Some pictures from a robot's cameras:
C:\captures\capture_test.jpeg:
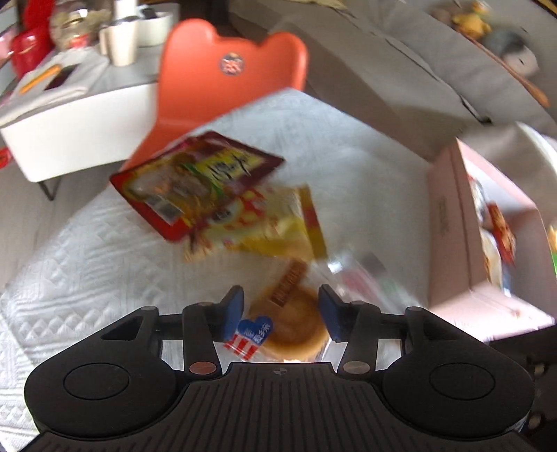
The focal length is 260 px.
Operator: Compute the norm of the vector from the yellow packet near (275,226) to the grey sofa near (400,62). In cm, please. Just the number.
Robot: 107.0
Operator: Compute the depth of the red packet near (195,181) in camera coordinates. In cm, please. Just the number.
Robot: 19.4
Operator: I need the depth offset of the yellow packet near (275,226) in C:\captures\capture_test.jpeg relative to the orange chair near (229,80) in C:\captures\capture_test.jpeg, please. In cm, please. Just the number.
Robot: -31.4
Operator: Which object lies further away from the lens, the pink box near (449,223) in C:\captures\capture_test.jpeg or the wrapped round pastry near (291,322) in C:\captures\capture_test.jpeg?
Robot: pink box
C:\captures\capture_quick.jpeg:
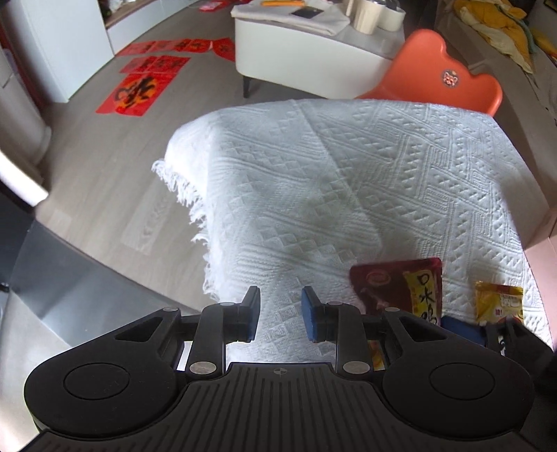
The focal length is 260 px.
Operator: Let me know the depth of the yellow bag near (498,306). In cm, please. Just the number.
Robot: 19.6
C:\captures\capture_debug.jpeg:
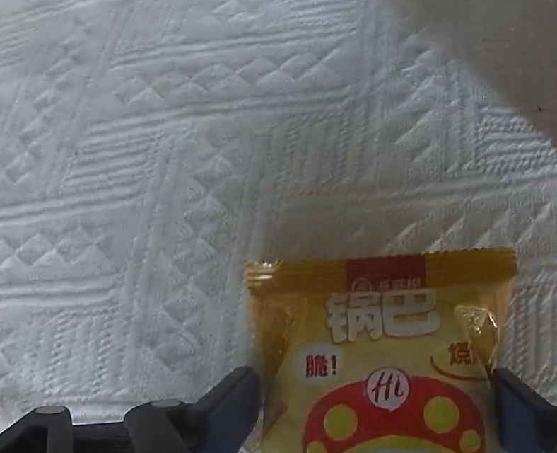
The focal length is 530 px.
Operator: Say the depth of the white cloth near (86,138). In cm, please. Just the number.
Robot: 20.1
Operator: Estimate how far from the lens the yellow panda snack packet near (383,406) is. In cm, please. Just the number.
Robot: 11.5
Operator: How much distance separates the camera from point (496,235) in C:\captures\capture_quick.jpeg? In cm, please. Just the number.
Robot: 25.0
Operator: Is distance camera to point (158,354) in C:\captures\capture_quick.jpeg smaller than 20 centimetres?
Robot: Yes.
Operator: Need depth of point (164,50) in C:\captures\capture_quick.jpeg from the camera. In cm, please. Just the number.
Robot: 112.8
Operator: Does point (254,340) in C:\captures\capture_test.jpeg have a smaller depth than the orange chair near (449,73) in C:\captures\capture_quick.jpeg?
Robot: Yes.
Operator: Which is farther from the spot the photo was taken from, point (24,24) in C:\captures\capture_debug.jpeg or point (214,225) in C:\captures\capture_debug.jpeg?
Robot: point (24,24) in C:\captures\capture_debug.jpeg
